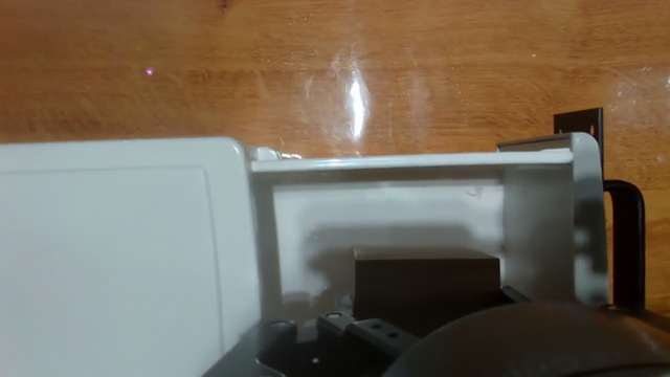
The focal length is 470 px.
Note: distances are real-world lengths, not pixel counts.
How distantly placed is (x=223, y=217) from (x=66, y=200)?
2.30 inches

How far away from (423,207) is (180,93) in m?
0.218

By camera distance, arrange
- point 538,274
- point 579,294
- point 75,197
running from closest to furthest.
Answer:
point 75,197 < point 579,294 < point 538,274

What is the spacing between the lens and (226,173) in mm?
179

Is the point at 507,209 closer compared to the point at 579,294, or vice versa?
the point at 579,294

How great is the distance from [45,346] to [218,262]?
7.3 centimetres

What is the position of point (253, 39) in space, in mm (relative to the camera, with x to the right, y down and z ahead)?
(-69, -119, 374)

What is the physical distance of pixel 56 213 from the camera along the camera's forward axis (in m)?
0.178

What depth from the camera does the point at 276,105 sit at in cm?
37.6

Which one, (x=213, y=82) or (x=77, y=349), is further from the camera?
(x=213, y=82)

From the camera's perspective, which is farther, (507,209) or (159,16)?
(159,16)

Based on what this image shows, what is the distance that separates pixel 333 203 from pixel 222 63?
0.561 ft

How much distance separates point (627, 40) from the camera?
14.77 inches

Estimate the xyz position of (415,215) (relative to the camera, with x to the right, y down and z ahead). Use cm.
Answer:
(4.3, 1.5, 27.9)

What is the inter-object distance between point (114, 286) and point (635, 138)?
1.264ft

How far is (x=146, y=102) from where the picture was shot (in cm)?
37.6

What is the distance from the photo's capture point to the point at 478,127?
0.378m

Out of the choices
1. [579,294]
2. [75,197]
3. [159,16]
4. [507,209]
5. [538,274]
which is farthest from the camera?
[159,16]

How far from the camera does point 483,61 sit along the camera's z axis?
37.5 centimetres

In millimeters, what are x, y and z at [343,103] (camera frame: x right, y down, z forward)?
(2, -69, 376)

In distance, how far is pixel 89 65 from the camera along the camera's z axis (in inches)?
14.72

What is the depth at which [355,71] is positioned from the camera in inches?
14.76

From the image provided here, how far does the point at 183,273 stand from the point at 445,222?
0.157m
